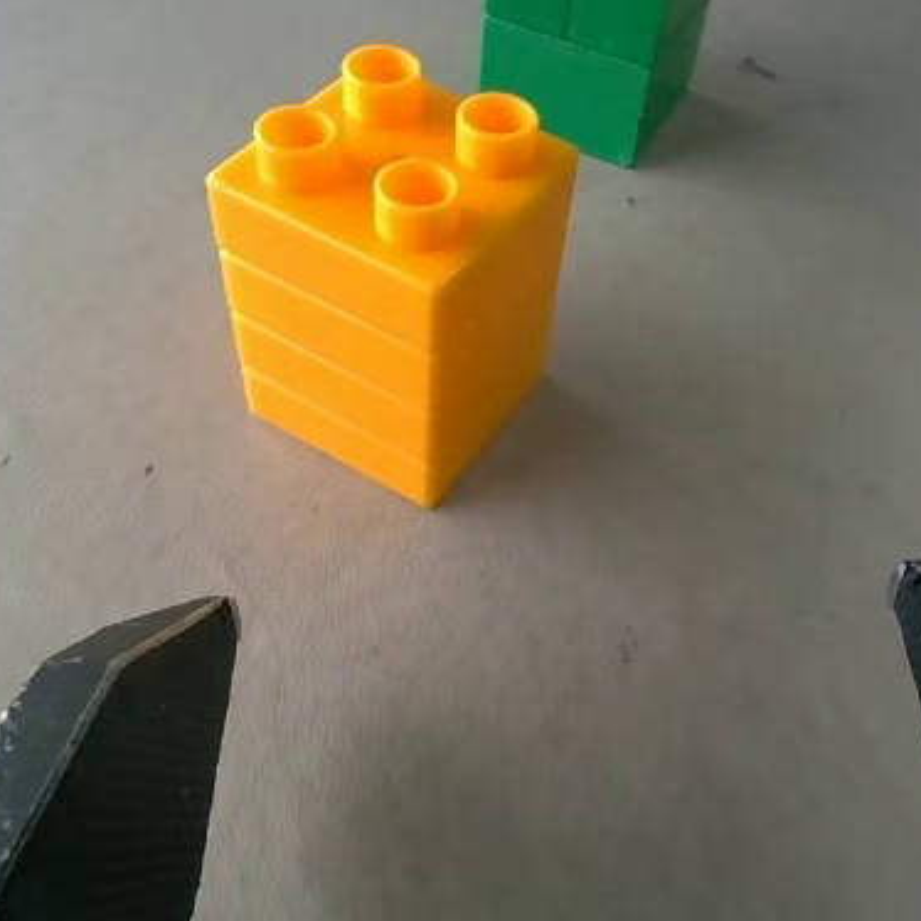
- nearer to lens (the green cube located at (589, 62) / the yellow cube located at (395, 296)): The yellow cube
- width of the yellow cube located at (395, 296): 50 millimetres
